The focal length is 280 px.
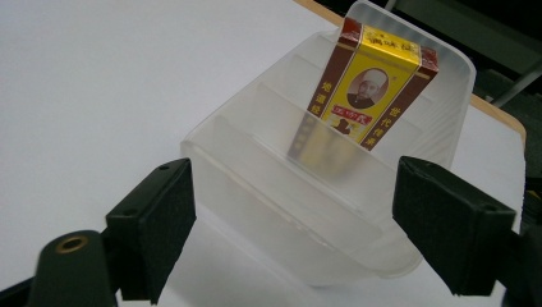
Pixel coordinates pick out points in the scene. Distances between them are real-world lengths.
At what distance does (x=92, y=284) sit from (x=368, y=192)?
20.1cm

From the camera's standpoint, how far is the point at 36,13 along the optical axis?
28.7 cm

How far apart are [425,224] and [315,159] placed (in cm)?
14.8

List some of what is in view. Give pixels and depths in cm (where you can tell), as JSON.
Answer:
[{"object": "bin", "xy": [332, 192]}, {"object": "box", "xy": [367, 95], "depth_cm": 17.9}]

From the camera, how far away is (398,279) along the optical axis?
21.8 cm

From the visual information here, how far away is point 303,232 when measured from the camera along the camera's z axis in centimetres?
14.0

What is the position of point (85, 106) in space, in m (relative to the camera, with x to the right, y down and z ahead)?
(-0.161, -0.040, 0.239)

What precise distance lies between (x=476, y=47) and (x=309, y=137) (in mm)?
1645

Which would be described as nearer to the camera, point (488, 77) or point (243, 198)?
point (243, 198)

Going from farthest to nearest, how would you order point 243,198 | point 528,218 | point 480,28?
1. point 480,28
2. point 528,218
3. point 243,198

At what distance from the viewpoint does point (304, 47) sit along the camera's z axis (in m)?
0.278

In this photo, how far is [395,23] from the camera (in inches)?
10.35

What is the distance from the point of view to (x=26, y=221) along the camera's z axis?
18.1cm

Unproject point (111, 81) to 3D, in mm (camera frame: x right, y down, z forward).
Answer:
(-150, -68, 261)

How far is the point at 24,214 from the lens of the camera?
184 millimetres

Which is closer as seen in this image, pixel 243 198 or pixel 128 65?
pixel 243 198

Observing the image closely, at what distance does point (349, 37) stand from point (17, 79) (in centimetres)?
27.6

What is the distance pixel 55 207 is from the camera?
19.0cm
